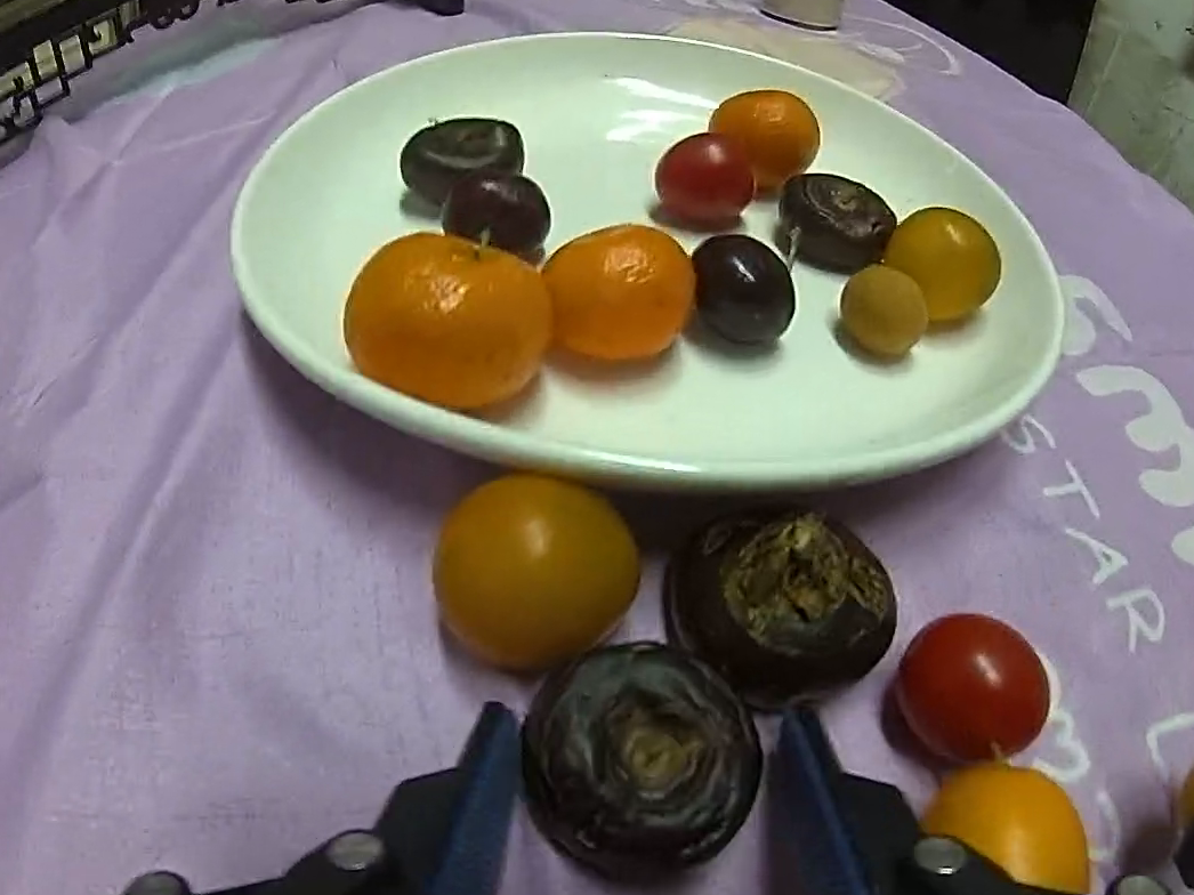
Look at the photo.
From which side of the photo should a sideways-moving cover start so that the yellow tomato at pixel x=537, y=567 stays visible longer than the orange tomato at pixel x=1010, y=829, right or left? -> right
Claim one: the yellow tomato at pixel x=537, y=567 sits left of the orange tomato at pixel x=1010, y=829. Claim two: the yellow tomato at pixel x=537, y=567 sits right of the orange tomato at pixel x=1010, y=829. Which claim is false, the first claim or the second claim? -> the second claim
To set a sponge in the opposite half of the image from the red tomato at pixel x=971, y=688, should the robot put it in the right or left half? -> left
